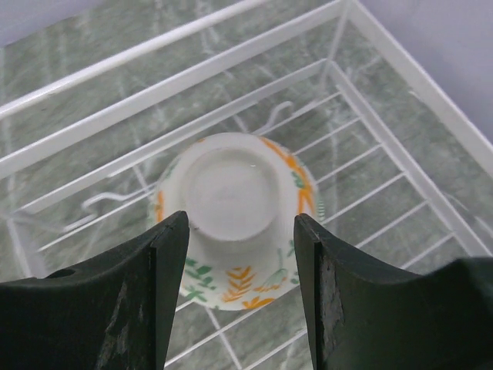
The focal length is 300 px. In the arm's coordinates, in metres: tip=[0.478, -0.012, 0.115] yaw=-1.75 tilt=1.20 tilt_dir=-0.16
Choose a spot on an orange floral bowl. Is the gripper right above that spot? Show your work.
Orange floral bowl: pixel (240, 186)
Going straight down, the gripper lands at: (247, 221)
Offset right in the image ~ -0.003 m
Offset up in the image ~ 0.019 m
Image right, in the arm's axes = (cos(yaw), sin(yaw)) = (cos(-1.75), sin(-1.75)) = (-0.178, -0.984)
Image up, in the arm's axes = (-sin(yaw), cos(yaw)) = (0.984, -0.178)
Move = offset right * image right + offset up * image up = -0.003 * (-0.178, -0.984) + 0.019 * (0.984, -0.178) = (0.019, 0.000) m
New position = tip + move = (0.478, -0.012) + (0.019, 0.000) = (0.497, -0.012) m
Distance to move = sqrt(0.019**2 + 0.000**2) = 0.019 m
Lined up (within 0.02 m)? 0.019 < 0.02, so yes
